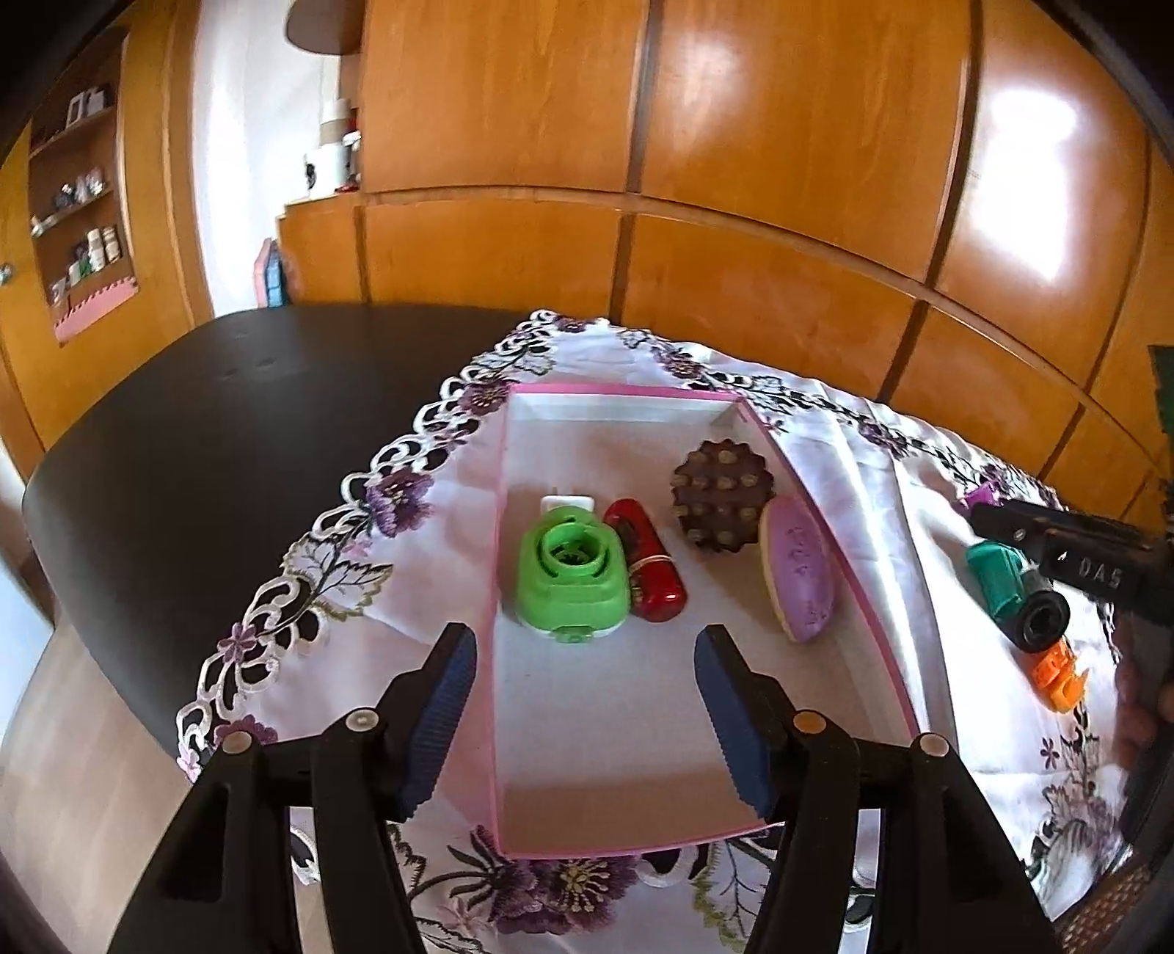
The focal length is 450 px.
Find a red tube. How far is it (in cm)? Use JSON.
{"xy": [658, 591], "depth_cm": 20.7}
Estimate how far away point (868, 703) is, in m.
0.184
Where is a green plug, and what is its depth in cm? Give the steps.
Position in the image: (572, 571)
Opposite edges: (518, 574), (627, 574)
Span in the image = 627 − 518 = 109 px
Actual span ≈ 4.8 cm
Distance from the camera = focal length × actual span / span in the image = 450 × 4.8 / 109 = 19.8 cm
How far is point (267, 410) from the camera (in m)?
0.346
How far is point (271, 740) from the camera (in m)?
0.152
